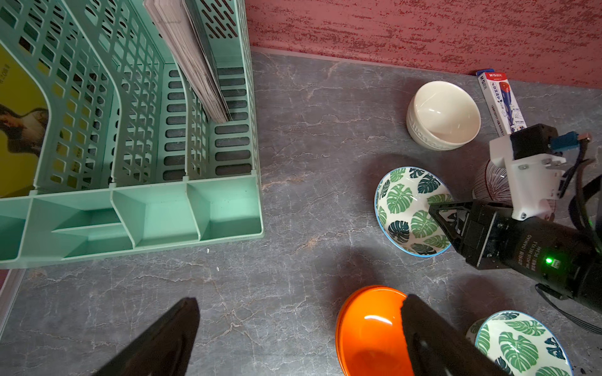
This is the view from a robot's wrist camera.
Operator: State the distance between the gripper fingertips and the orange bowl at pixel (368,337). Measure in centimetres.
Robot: 24.4
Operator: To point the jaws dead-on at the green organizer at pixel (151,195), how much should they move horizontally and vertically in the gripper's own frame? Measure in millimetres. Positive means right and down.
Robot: (-187, 43)
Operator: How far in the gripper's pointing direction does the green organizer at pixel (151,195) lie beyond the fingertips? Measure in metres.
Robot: 0.173
